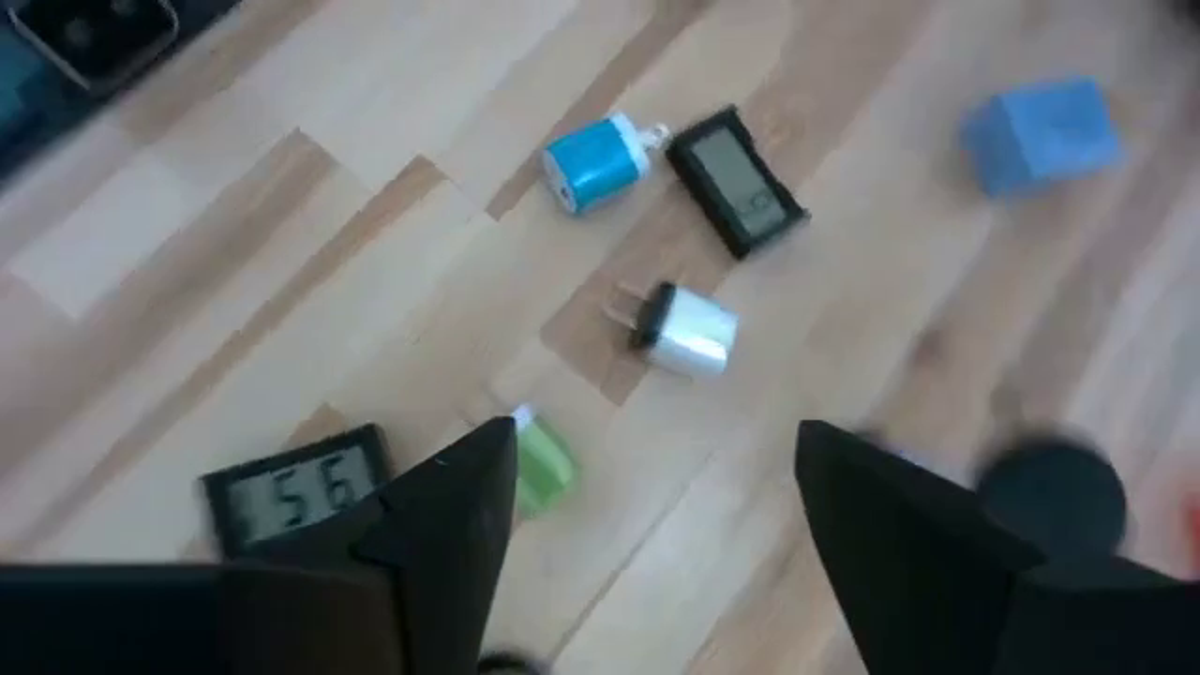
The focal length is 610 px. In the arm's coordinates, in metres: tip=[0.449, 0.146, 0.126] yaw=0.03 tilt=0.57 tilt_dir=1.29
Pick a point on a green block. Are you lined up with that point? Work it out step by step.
Green block: pixel (539, 465)
Where the gripper would land: (562, 447)
Error right in the picture ≈ -0.009 m
Error up in the picture ≈ -0.008 m
Picture right, in the arm's axes = (cos(yaw), sin(yaw)) = (cos(0.03), sin(0.03)) = (1.000, 0.030)
Picture up, in the arm's axes = (-sin(yaw), cos(yaw)) = (-0.030, 1.000)
Move = error right * picture right + error up * picture up = -0.009 * (1.000, 0.030) + (-0.008) * (-0.030, 1.000) = (-0.009, -0.008) m
Target = tip + move = (0.449, 0.146) + (-0.009, -0.008) = (0.440, 0.138) m
Distance to move = sqrt((-0.009)^2 + (-0.008)^2) = 0.012 m
Lined up (within 0.02 m)? 0.012 < 0.02, so yes
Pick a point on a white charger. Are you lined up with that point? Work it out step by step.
White charger: pixel (683, 329)
Where the gripper would land: (562, 447)
Error right in the picture ≈ 0.042 m
Error up in the picture ≈ 0.044 m
Picture right, in the arm's axes = (cos(yaw), sin(yaw)) = (cos(0.03), sin(0.03)) = (1.000, 0.030)
Picture up, in the arm's axes = (-sin(yaw), cos(yaw)) = (-0.030, 1.000)
Move = error right * picture right + error up * picture up = 0.042 * (1.000, 0.030) + 0.044 * (-0.030, 1.000) = (0.041, 0.045) m
Target = tip + move = (0.449, 0.146) + (0.041, 0.045) = (0.490, 0.191) m
Distance to move = sqrt(0.041^2 + 0.045^2) = 0.061 m
Lined up (within 0.02 m)? 0.061 >= 0.02, so no
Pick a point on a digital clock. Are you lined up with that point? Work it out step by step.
Digital clock: pixel (300, 492)
Where the gripper would land: (562, 447)
Error right in the picture ≈ -0.095 m
Error up in the picture ≈ -0.016 m
Picture right, in the arm's axes = (cos(yaw), sin(yaw)) = (cos(0.03), sin(0.03)) = (1.000, 0.030)
Picture up, in the arm's axes = (-sin(yaw), cos(yaw)) = (-0.030, 1.000)
Move = error right * picture right + error up * picture up = -0.095 * (1.000, 0.030) + (-0.016) * (-0.030, 1.000) = (-0.095, -0.019) m
Target = tip + move = (0.449, 0.146) + (-0.095, -0.019) = (0.354, 0.127) m
Distance to move = sqrt((-0.095)^2 + (-0.019)^2) = 0.097 m
Lined up (within 0.02 m)? 0.097 >= 0.02, so no
